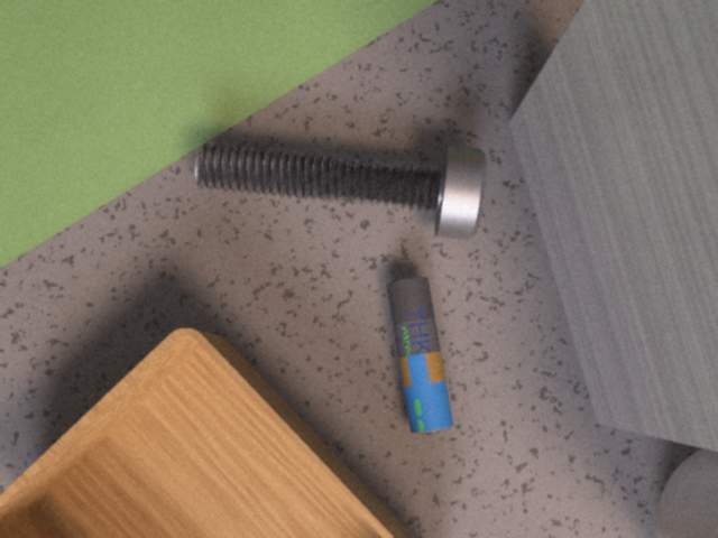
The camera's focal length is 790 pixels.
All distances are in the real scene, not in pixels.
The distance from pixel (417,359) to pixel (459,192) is 5.5cm.
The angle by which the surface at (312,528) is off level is 0°.
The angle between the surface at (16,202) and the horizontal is 0°.
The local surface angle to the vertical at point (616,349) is 0°.
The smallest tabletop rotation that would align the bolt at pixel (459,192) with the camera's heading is 84°.
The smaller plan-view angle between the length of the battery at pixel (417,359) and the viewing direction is 10°.
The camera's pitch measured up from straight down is 7°.
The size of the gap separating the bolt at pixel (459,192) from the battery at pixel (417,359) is 1.4cm.
